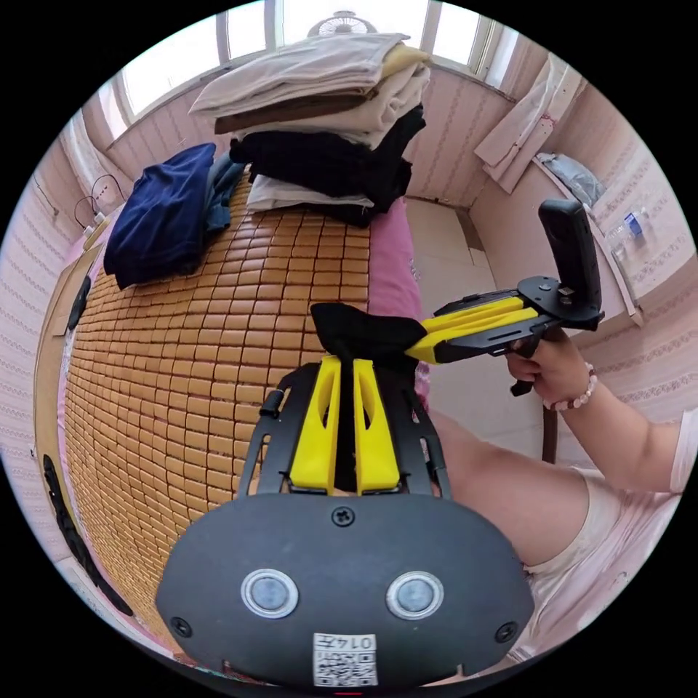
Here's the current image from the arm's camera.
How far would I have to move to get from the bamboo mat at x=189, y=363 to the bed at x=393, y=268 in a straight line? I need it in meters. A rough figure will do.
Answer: 0.38 meters
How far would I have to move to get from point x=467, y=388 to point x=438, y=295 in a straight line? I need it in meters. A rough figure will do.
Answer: 0.51 meters
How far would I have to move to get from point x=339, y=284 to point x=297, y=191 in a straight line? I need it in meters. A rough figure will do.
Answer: 0.21 meters
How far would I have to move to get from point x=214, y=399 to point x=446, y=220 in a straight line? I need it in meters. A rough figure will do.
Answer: 1.64 meters
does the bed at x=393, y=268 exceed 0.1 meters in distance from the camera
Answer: Yes
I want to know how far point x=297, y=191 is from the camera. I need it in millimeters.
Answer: 306 millimeters
